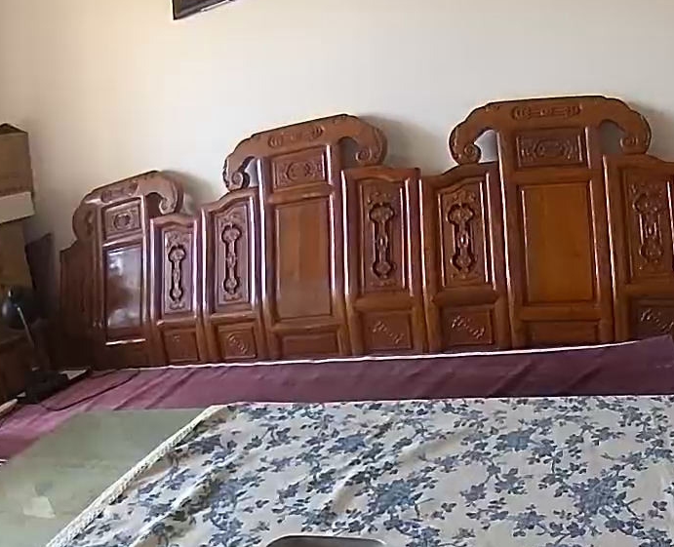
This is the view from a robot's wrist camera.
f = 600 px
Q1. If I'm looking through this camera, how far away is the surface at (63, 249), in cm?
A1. 221.2

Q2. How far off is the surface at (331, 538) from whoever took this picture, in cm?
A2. 50.2

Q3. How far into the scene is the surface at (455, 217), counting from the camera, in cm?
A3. 157.6

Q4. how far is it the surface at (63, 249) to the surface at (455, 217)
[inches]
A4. 60.0

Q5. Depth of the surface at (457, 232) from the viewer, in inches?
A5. 61.7

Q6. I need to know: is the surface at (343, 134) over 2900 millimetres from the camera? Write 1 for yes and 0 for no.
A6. 0

